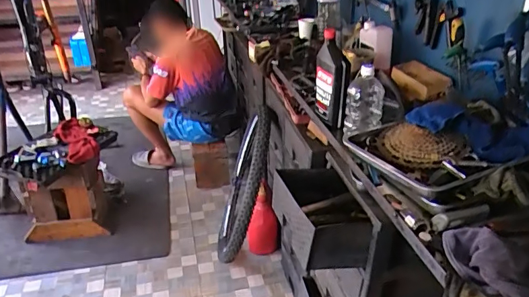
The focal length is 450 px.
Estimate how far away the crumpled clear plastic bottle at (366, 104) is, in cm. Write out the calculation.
Edge pixels: (369, 63), (360, 132)
Actual size ≈ 16.8 cm
Size in pixels = √((369 - 360)² + (132 - 63)²) = 70 px
Distance from the camera = focal length × actual size / size in pixels = 450 × 16.8 / 70 = 108.0 cm
